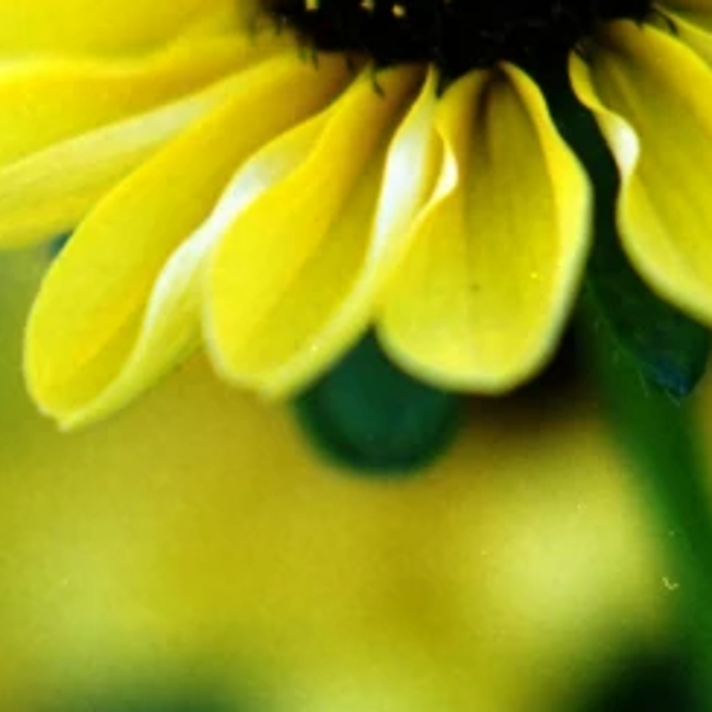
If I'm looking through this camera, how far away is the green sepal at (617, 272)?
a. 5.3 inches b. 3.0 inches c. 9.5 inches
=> a. 5.3 inches
